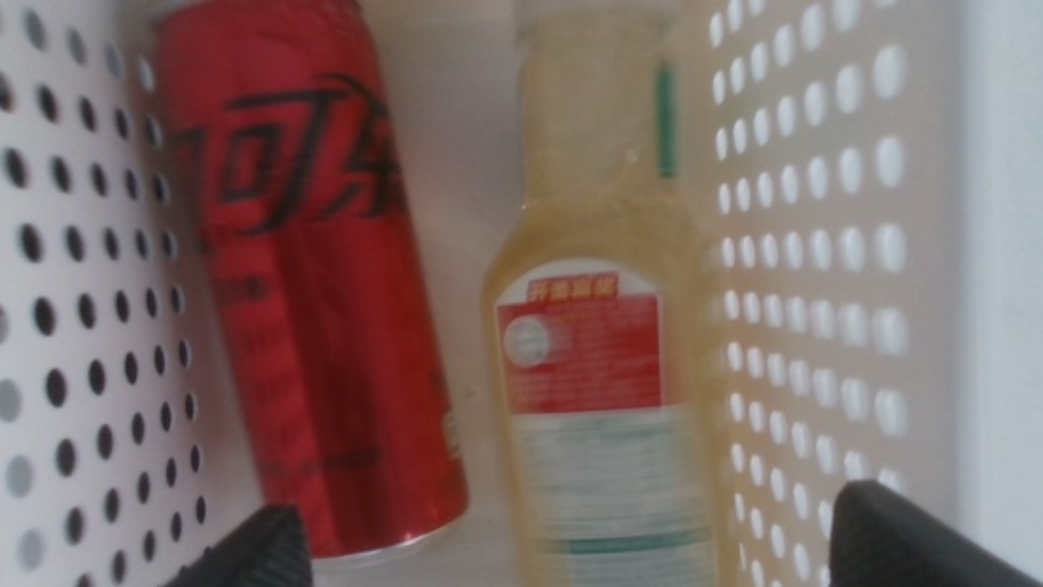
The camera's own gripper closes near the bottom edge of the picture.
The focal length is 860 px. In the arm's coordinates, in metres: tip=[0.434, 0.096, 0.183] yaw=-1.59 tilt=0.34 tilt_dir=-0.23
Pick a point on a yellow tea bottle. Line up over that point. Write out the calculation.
Yellow tea bottle: at (604, 379)
Spot straight below the gripper: (543, 458)
Offset right in the image ≈ 0.015 m
Offset up in the image ≈ 0.019 m
Image right, in the arm's axes = (cos(yaw), sin(yaw)) = (cos(-1.59), sin(-1.59)) = (-0.019, -1.000)
Image up, in the arm's axes = (-sin(yaw), cos(yaw)) = (1.000, -0.019)
Move = offset right × image right + offset up × image up = 0.015 × (-0.019, -1.000) + 0.019 × (1.000, -0.019) = (0.019, -0.015) m
Target = tip + move = (0.434, 0.096) + (0.019, -0.015) = (0.453, 0.081) m
Length of the move = √(0.019² + (-0.015)²) = 0.024 m
Lined up already (within 0.02 m)? 0.024 ≥ 0.02, so no
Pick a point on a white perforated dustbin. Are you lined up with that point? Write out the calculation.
White perforated dustbin: at (814, 266)
Spot straight below the gripper: (543, 458)
Offset right in the image ≈ 0.063 m
Offset up in the image ≈ 0.044 m
Image right, in the arm's axes = (cos(yaw), sin(yaw)) = (cos(-1.59), sin(-1.59)) = (-0.019, -1.000)
Image up, in the arm's axes = (-sin(yaw), cos(yaw)) = (1.000, -0.019)
Move = offset right × image right + offset up × image up = 0.063 × (-0.019, -1.000) + 0.044 × (1.000, -0.019) = (0.043, -0.064) m
Target = tip + move = (0.434, 0.096) + (0.043, -0.064) = (0.477, 0.032) m
Length of the move = √(0.043² + (-0.064)²) = 0.077 m
Lined up (within 0.02 m)? 0.077 ≥ 0.02, so no
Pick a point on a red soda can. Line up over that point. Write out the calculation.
Red soda can: at (303, 284)
Spot straight below the gripper: (543, 458)
Offset right in the image ≈ -0.059 m
Offset up in the image ≈ 0.044 m
Image right, in the arm's axes = (cos(yaw), sin(yaw)) = (cos(-1.59), sin(-1.59)) = (-0.019, -1.000)
Image up, in the arm's axes = (-sin(yaw), cos(yaw)) = (1.000, -0.019)
Move = offset right × image right + offset up × image up = -0.059 × (-0.019, -1.000) + 0.044 × (1.000, -0.019) = (0.045, 0.058) m
Target = tip + move = (0.434, 0.096) + (0.045, 0.058) = (0.479, 0.154) m
Length of the move = √(0.045² + 0.058²) = 0.073 m
Lined up already (within 0.02 m)? 0.073 ≥ 0.02, so no
